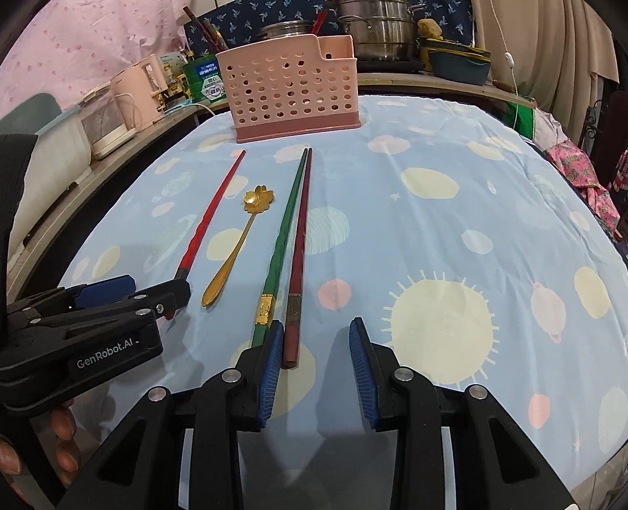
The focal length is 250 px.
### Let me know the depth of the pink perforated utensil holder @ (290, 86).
The camera is 281 millimetres from the pink perforated utensil holder @ (290, 86).

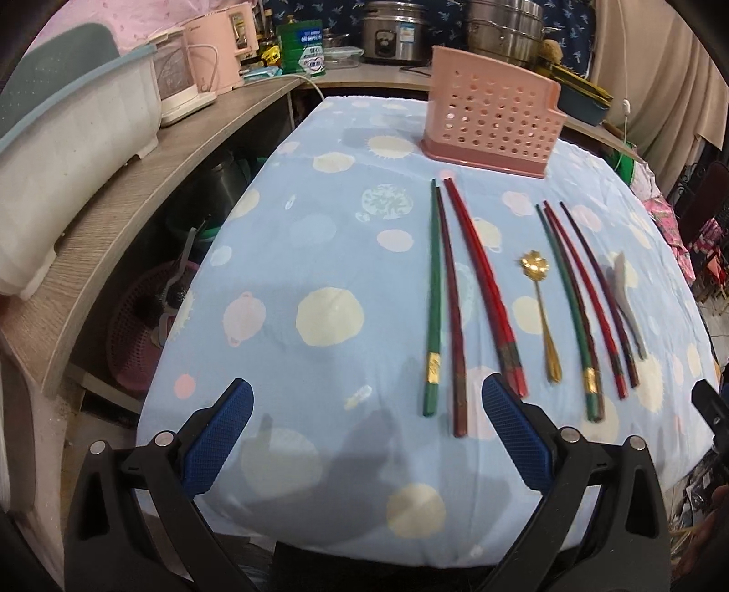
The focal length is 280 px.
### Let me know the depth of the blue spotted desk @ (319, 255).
The camera is 222 millimetres from the blue spotted desk @ (319, 255).

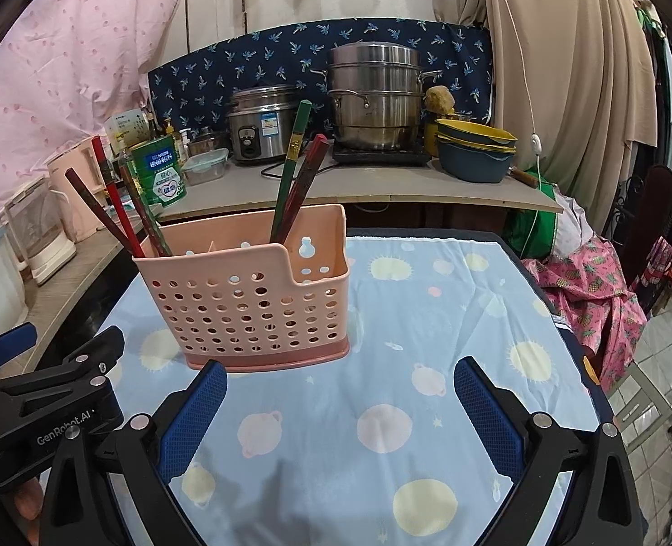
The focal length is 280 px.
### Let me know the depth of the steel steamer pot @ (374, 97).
The camera is 627 millimetres from the steel steamer pot @ (374, 97).

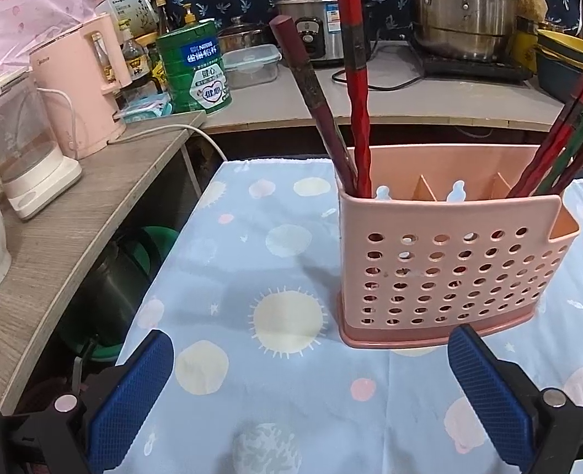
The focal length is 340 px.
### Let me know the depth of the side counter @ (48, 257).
The camera is 342 millimetres from the side counter @ (48, 257).

